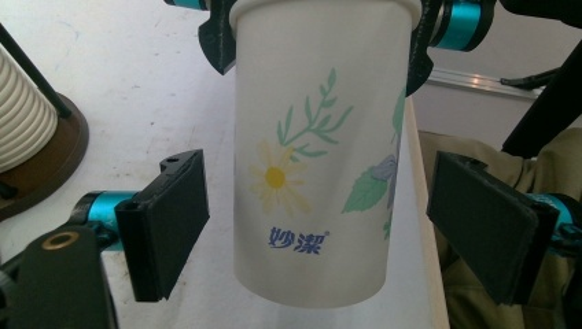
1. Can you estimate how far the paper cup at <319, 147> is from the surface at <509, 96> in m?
1.308 m
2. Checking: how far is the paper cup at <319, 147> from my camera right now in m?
0.074 m
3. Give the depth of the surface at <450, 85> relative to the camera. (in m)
1.100 m
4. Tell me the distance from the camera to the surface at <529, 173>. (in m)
0.300 m
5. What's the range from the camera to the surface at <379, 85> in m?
0.074 m
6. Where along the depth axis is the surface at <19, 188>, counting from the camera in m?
0.182 m
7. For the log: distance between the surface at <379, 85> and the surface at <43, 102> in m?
0.225 m
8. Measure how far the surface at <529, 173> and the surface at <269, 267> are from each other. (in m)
0.331 m
